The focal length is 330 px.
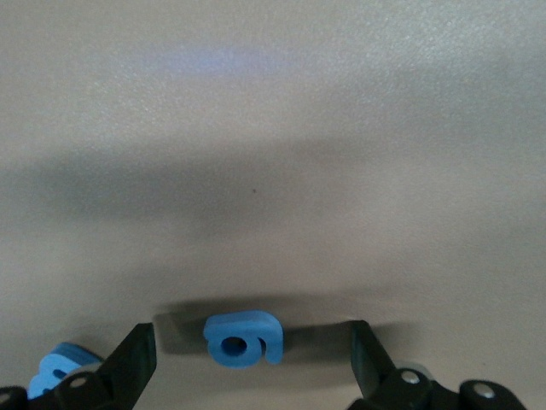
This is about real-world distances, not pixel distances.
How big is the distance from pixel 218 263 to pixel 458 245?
3.76 inches

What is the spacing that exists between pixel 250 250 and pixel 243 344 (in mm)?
44

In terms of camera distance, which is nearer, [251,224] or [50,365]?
[251,224]

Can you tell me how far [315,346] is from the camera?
0.145 meters

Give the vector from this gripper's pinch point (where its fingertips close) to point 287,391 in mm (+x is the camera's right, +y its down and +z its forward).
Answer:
(16, 27, -10)

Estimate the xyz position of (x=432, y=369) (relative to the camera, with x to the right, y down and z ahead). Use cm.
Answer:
(6.9, 7.1, 14.3)

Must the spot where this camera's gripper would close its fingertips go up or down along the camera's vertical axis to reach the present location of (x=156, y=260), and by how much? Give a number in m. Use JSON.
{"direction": "up", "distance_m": 0.037}

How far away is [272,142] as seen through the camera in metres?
0.123

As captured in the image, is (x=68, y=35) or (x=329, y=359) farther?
(x=329, y=359)

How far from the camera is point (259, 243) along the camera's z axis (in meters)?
0.134

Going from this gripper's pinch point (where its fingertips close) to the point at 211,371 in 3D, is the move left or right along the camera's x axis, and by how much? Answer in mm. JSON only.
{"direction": "left", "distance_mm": 19}

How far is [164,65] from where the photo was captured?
118mm

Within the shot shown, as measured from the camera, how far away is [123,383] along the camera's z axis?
11.7cm

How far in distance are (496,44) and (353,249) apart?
8.5cm

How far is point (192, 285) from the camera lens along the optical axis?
0.466ft

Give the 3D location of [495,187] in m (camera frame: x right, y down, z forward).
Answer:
(0.081, -0.007, 0.120)

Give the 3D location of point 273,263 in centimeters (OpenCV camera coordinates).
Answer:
(-0.1, 2.3, 13.6)

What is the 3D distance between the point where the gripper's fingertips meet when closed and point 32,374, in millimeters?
113

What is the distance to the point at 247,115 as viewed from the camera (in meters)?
0.121

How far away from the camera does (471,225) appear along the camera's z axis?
0.125m

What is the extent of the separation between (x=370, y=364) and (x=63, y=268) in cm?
13.4

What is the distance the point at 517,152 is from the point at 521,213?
0.023 m

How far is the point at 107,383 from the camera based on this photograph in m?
0.111

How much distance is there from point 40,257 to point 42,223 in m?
0.017

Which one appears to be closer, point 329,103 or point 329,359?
point 329,103
